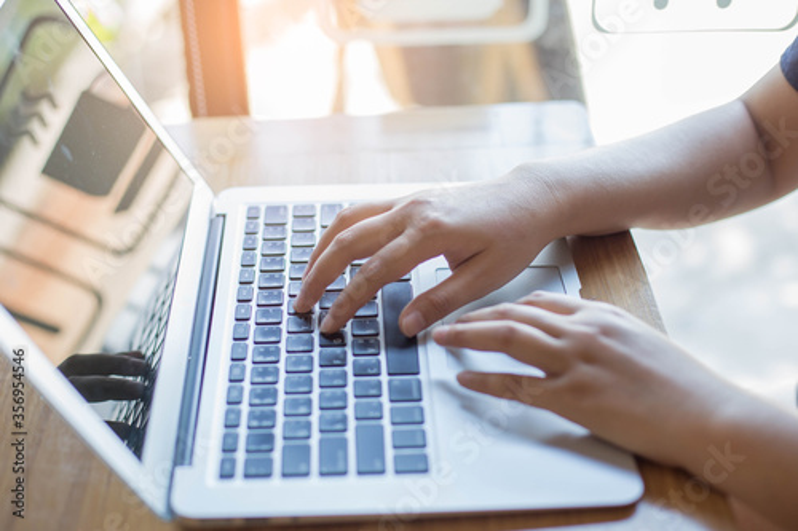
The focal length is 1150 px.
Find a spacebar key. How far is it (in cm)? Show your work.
Position in the image: (393, 335)
Opposite edges: (393, 283), (402, 373)
Size in pixels = √((402 − 393)² + (373 − 283)²) = 90 px
Physical size ≈ 8.5 cm
Distance from the camera = focal length × physical size / size in pixels = 1150 × 8.5 / 90 = 108.6 cm
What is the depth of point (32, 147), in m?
1.05
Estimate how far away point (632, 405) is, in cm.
97.4
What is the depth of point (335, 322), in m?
1.07
